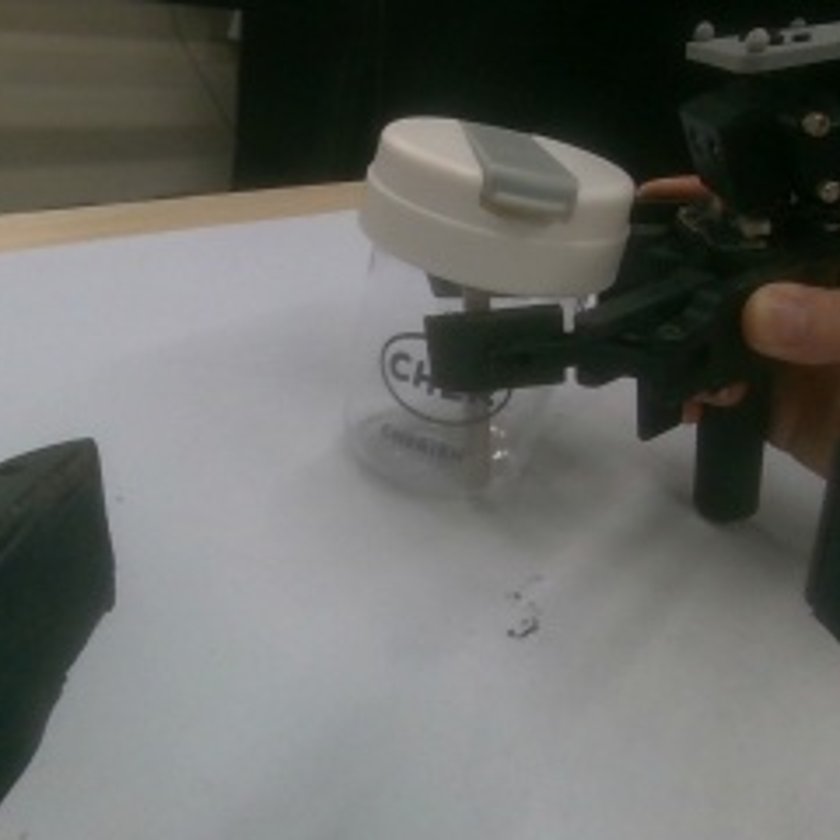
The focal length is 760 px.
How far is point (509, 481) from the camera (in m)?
0.28
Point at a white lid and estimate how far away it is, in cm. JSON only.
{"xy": [498, 204], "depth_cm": 20.1}
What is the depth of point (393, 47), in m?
1.37
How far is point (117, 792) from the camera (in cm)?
16.4
